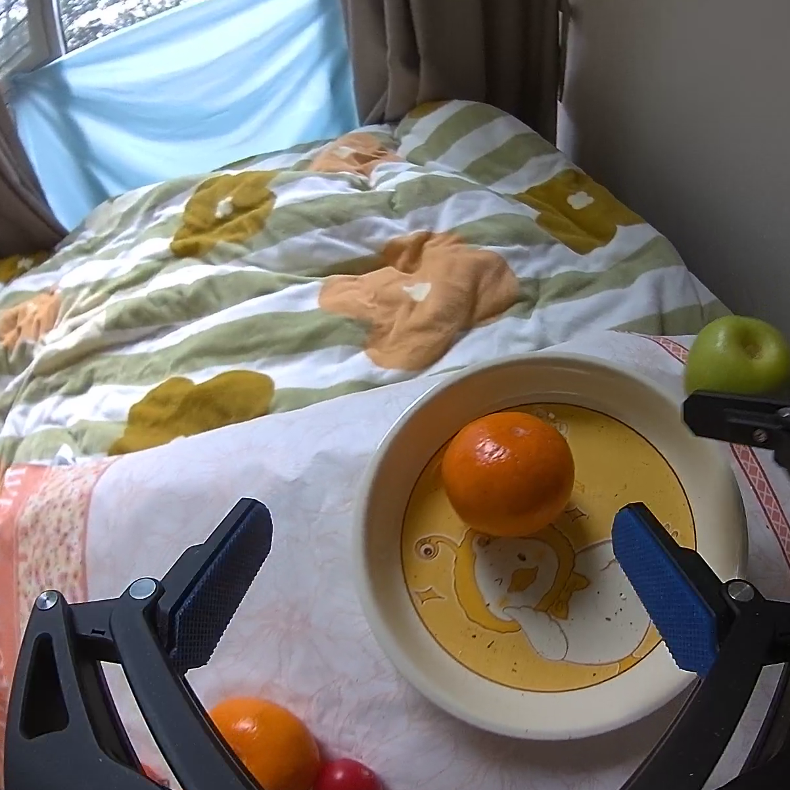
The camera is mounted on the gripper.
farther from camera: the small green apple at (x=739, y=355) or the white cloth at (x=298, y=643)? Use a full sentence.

Comparing the small green apple at (x=739, y=355) with the white cloth at (x=298, y=643), the object at greater depth is the white cloth.

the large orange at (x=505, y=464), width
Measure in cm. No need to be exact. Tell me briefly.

The large orange at (x=505, y=464) measures 6 centimetres across.

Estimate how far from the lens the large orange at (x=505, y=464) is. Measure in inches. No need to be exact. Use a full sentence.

Relative to the camera, the large orange at (x=505, y=464) sits at a depth of 7 inches.

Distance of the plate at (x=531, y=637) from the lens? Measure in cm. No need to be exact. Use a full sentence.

The camera sees the plate at (x=531, y=637) at a depth of 16 centimetres.

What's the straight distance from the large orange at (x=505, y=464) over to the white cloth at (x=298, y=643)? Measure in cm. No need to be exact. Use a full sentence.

From the large orange at (x=505, y=464) to the white cloth at (x=298, y=643) it is 14 centimetres.

